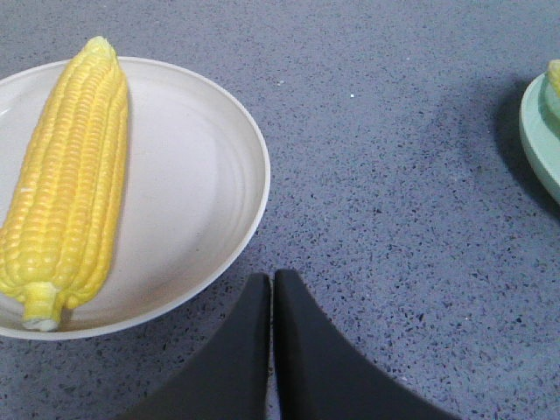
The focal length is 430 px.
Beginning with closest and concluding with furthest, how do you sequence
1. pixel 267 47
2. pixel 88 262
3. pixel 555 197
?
pixel 88 262, pixel 555 197, pixel 267 47

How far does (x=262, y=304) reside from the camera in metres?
0.094

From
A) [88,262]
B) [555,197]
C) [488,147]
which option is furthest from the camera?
[488,147]

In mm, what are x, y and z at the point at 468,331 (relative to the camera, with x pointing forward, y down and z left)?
(222, 73, -101)

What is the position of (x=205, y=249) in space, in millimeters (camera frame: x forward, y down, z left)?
(228, 32, 35)

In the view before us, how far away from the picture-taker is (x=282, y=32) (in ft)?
1.209

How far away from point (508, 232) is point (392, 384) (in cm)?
23.2

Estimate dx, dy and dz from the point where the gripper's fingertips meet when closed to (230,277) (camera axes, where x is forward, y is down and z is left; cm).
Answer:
(10.7, 1.7, 2.1)

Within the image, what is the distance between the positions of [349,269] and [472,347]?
70 millimetres

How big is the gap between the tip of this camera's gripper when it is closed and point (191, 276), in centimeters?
10.3

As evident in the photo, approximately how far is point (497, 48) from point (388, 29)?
0.095m

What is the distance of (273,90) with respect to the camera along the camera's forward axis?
32.2 cm

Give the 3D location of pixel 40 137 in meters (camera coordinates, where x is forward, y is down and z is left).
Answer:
(0.223, -0.026, 0.118)

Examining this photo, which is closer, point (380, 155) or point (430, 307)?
point (430, 307)

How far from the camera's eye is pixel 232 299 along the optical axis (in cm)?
22.0

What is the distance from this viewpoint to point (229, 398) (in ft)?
0.203

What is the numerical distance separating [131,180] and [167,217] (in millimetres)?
35

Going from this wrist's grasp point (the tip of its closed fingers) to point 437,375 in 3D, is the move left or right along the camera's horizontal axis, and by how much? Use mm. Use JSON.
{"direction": "right", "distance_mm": 79}

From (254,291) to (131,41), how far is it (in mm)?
301

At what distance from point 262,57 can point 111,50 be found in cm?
11.5

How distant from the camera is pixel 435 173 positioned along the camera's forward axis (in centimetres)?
28.5

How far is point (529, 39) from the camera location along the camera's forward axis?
39.3cm

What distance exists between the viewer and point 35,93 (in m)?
0.285

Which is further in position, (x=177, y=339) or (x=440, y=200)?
(x=440, y=200)

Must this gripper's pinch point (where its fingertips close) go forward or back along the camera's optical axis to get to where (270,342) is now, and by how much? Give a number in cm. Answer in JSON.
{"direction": "back", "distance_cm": 1.8}

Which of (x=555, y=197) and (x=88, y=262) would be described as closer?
(x=88, y=262)

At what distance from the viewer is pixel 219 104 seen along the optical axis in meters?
0.282
